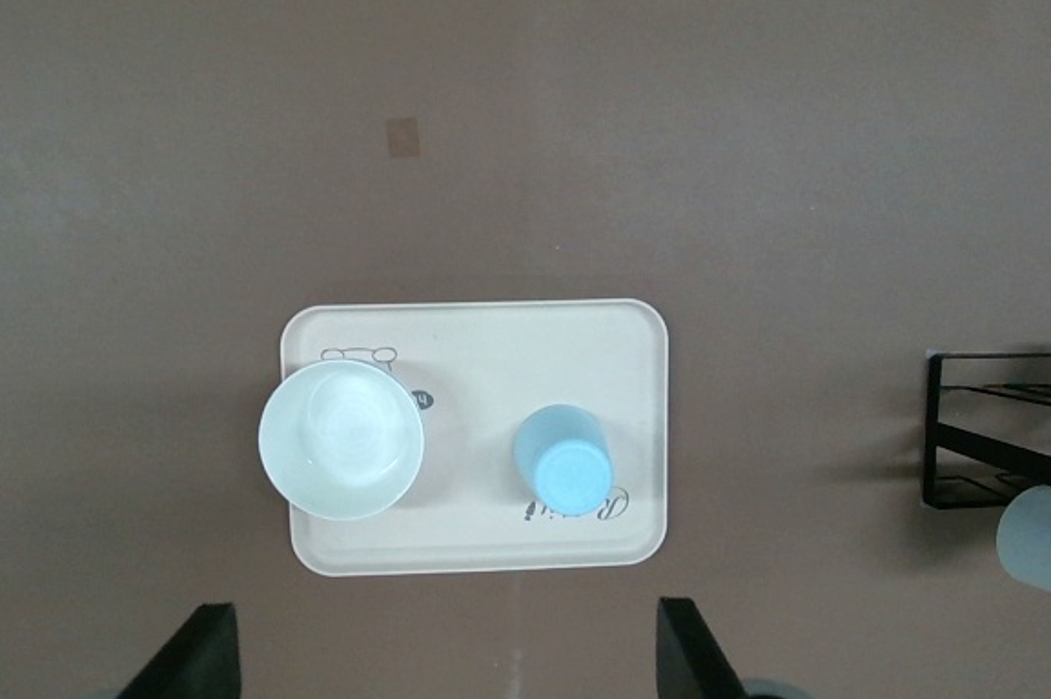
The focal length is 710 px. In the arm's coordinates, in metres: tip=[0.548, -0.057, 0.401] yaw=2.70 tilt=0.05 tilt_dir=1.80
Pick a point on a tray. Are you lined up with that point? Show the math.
Tray: at (479, 364)
Where the gripper would land: (468, 361)
Gap right in the image ≈ 0.009 m
Gap up in the image ≈ -0.003 m
Image right, in the arm's axes = (cos(yaw), sin(yaw)) = (cos(2.70), sin(2.70)) = (-0.904, 0.427)
Image up, in the arm's axes = (-sin(yaw), cos(yaw)) = (-0.427, -0.904)
Move = gap right * image right + gap up * image up = 0.009 * (-0.904, 0.427) + (-0.003) * (-0.427, -0.904) = (-0.007, 0.007) m
Target = tip + move = (0.548, -0.057) + (-0.007, 0.007) = (0.541, -0.050) m
Distance to move = sqrt((-0.007)^2 + 0.007^2) = 0.010 m
Lined up (within 0.02 m)? 0.010 < 0.02, so yes
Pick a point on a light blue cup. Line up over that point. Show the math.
Light blue cup: at (560, 446)
Where the gripper would land: (468, 361)
Gap right in the image ≈ 0.062 m
Gap up in the image ≈ -0.048 m
Image right, in the arm's axes = (cos(yaw), sin(yaw)) = (cos(2.70), sin(2.70)) = (-0.904, 0.427)
Image up, in the arm's axes = (-sin(yaw), cos(yaw)) = (-0.427, -0.904)
Move = gap right * image right + gap up * image up = 0.062 * (-0.904, 0.427) + (-0.048) * (-0.427, -0.904) = (-0.036, 0.070) m
Target = tip + move = (0.548, -0.057) + (-0.036, 0.070) = (0.512, 0.013) m
Distance to move = sqrt((-0.036)^2 + 0.070^2) = 0.079 m
Lined up before moving (within 0.02 m)? 0.079 >= 0.02, so no
